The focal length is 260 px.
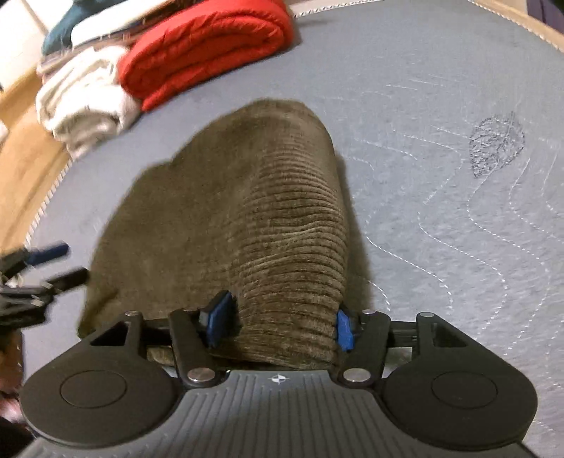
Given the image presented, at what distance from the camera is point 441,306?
0.576ft

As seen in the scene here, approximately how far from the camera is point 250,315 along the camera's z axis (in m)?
0.124

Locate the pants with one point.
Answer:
(247, 211)

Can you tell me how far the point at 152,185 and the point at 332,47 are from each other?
0.560 meters

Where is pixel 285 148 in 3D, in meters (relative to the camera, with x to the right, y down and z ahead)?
(0.004, -0.064, 0.182)

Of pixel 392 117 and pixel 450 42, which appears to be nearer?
pixel 392 117

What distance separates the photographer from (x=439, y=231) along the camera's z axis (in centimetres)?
20.8

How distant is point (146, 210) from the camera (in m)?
0.278

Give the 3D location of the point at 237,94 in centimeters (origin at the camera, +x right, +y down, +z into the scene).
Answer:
(-10.0, -33.6, 54.7)

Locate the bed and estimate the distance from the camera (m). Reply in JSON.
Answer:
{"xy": [441, 106], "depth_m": 0.290}

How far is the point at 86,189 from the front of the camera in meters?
0.662

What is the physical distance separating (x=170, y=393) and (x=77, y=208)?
819mm

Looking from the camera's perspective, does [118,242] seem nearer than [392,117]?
Yes

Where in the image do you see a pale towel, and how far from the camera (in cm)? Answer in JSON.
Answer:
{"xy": [85, 102], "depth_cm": 70.3}

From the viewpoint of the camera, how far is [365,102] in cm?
35.2

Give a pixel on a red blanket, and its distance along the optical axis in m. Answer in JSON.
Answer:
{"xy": [208, 46], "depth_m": 0.595}

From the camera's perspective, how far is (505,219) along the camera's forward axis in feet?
0.598

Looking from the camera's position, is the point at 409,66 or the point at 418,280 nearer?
the point at 418,280

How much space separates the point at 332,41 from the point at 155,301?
73.7 cm

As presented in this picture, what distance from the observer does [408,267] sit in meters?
0.204

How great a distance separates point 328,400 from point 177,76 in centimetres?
91.9
